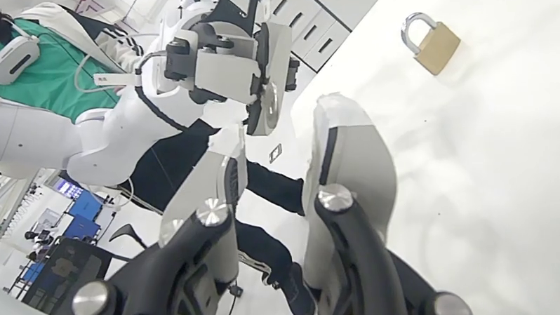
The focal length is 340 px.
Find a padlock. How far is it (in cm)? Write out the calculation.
Position in the image: (438, 45)
Edges: (414, 55), (442, 23)
Apparent size = √((442 − 414)² + (55 − 23)²) = 43 px
Actual size ≈ 4.4 cm
Depth = focal length × actual size ÷ apparent size = 340 × 4.4 ÷ 43 = 34.8 cm
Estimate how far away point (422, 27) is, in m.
0.415
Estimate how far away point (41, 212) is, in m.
4.409
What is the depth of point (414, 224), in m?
0.273
